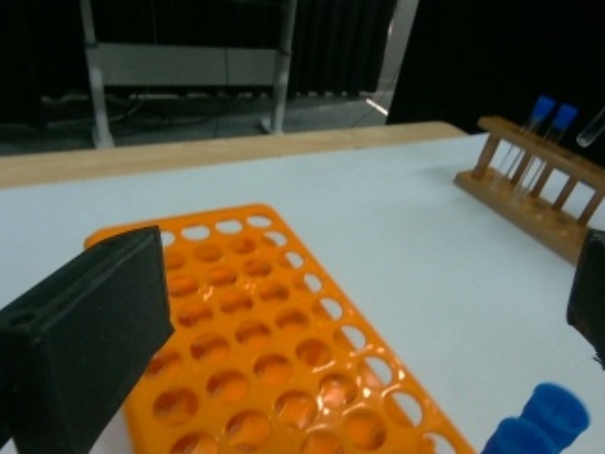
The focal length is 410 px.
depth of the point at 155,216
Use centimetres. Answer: around 35.5 centimetres
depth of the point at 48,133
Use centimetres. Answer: around 172.8 centimetres
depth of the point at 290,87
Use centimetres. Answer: around 244.1 centimetres
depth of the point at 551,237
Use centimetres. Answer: around 40.4 centimetres
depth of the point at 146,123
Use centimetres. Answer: around 191.2 centimetres
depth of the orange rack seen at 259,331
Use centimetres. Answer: around 21.4 centimetres
